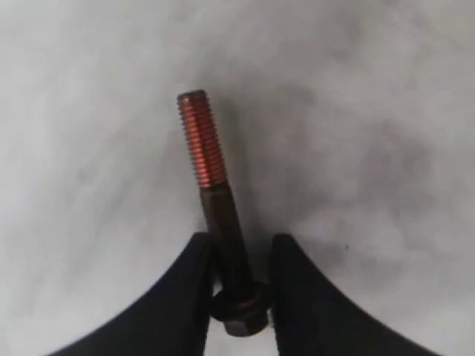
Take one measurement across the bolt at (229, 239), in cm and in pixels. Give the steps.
True span ~ 6.9 cm
Edge pixels: (205, 93), (245, 336)
Span in the image = sqrt((245 - 205)**2 + (336 - 93)**2) = 246 px
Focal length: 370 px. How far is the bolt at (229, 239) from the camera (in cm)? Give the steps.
Depth = focal length * true span / span in the image = 370 * 6.9 / 246 = 10.4 cm
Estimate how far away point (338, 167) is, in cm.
11.7
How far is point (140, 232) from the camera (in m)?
0.124
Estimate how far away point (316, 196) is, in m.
0.119
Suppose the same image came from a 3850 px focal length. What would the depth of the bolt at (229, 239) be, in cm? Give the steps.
Depth = focal length * true span / span in the image = 3850 * 6.9 / 246 = 108.0 cm
